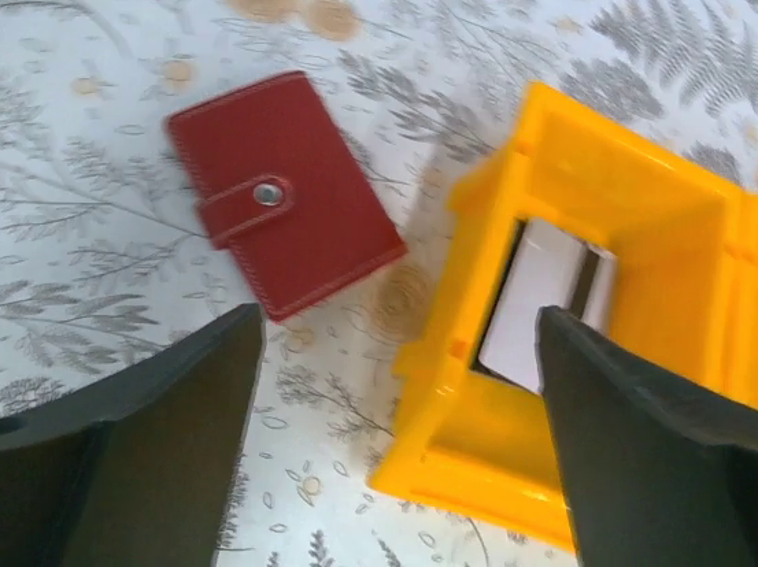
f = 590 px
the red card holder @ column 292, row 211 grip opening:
0.077 m.
